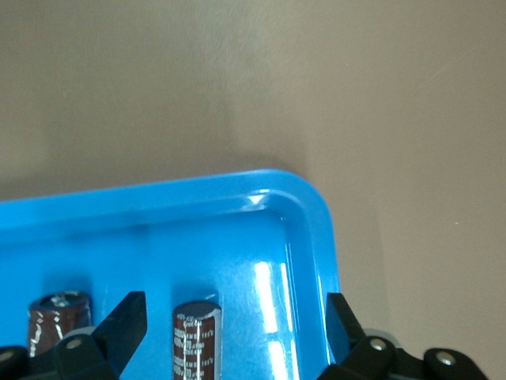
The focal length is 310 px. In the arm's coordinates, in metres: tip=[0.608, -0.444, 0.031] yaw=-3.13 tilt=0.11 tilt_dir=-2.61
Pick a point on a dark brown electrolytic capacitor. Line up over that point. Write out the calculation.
Dark brown electrolytic capacitor: at (60, 313)
Going straight down, the gripper lands at: (234, 286)
Error right in the image ~ -0.097 m
Error up in the image ~ -0.002 m
Image right, in the arm's axes = (cos(yaw), sin(yaw)) = (cos(-3.13), sin(-3.13)) = (-1.000, -0.012)
Image up, in the arm's axes = (-sin(yaw), cos(yaw)) = (0.012, -1.000)
Move = error right * image right + error up * image up = -0.097 * (-1.000, -0.012) + (-0.002) * (0.012, -1.000) = (0.097, 0.003) m
New position = tip + move = (0.608, -0.444) + (0.097, 0.003) = (0.705, -0.441) m
Distance to move = sqrt(0.097**2 + 0.003**2) = 0.097 m
Lined up before moving (within 0.02 m)? 0.097 >= 0.02, so no
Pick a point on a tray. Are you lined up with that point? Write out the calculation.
Tray: at (243, 241)
Going straight down, the gripper lands at: (234, 286)
Error right in the image ~ 0.006 m
Error up in the image ~ 0.030 m
Image right, in the arm's axes = (cos(yaw), sin(yaw)) = (cos(-3.13), sin(-3.13)) = (-1.000, -0.012)
Image up, in the arm's axes = (-sin(yaw), cos(yaw)) = (0.012, -1.000)
Move = error right * image right + error up * image up = 0.006 * (-1.000, -0.012) + 0.030 * (0.012, -1.000) = (-0.006, -0.030) m
New position = tip + move = (0.608, -0.444) + (-0.006, -0.030) = (0.602, -0.474) m
Distance to move = sqrt((-0.006)**2 + (-0.030)**2) = 0.031 m
Lined up (within 0.02 m)? 0.031 >= 0.02, so no
